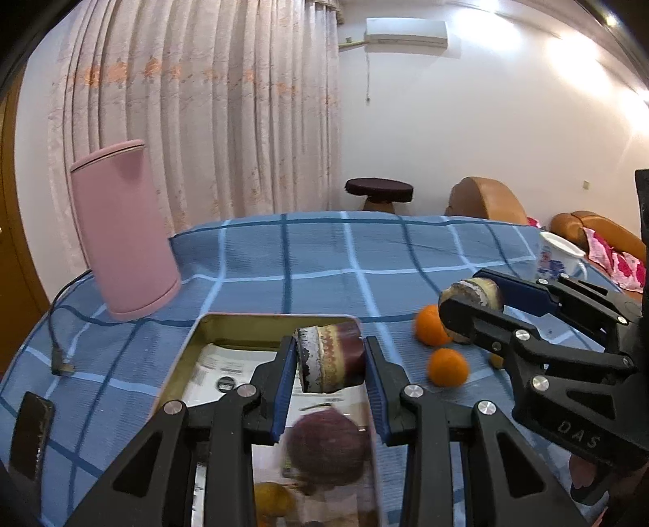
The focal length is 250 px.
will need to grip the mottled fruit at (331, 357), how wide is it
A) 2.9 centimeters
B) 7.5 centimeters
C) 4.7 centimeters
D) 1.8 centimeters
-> A)
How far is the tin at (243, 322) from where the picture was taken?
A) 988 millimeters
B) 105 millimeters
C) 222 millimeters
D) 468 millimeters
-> C)
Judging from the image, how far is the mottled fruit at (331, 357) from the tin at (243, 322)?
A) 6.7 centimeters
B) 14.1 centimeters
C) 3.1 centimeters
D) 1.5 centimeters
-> B)
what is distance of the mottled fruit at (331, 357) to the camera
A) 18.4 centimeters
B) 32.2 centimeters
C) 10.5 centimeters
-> C)
